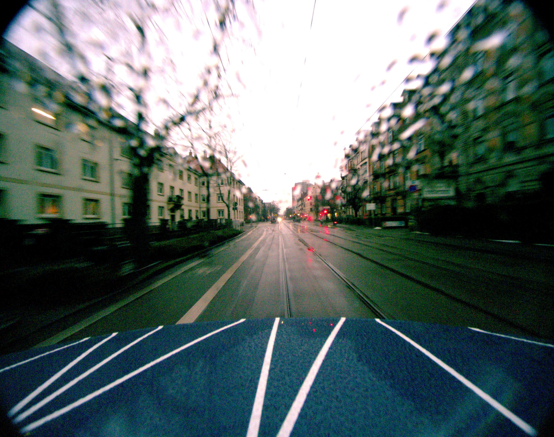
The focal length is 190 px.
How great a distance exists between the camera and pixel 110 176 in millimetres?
17158

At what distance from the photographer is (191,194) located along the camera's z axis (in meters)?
33.0

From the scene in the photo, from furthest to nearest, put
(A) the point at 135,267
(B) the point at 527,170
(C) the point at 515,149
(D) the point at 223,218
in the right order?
(D) the point at 223,218
(C) the point at 515,149
(B) the point at 527,170
(A) the point at 135,267

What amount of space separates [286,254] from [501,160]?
742 inches

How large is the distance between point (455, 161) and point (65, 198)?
3540cm

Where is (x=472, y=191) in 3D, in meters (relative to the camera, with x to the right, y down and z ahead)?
(17.15, -2.61, 17.16)

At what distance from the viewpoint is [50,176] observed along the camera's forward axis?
12644 millimetres

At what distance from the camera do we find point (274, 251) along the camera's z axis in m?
9.97

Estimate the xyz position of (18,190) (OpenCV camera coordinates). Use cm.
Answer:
(-1482, -174, 1113)

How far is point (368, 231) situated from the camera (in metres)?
21.3

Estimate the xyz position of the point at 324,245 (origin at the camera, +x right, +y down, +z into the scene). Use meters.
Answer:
(2.74, 1.49, 11.49)

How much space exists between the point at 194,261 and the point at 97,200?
45.3ft

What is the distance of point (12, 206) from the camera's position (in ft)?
35.5

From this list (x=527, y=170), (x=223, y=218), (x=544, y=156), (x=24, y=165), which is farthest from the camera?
(x=223, y=218)

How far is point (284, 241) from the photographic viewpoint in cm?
1397

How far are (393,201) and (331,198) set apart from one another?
1598 inches

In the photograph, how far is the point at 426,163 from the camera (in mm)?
22596

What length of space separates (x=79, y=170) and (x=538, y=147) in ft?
105

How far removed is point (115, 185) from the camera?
57.9 feet

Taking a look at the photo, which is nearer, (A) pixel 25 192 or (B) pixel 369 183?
(A) pixel 25 192

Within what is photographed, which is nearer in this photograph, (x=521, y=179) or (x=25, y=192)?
(x=25, y=192)

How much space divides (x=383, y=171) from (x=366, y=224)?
12.1 metres

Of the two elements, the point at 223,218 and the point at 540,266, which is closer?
the point at 540,266
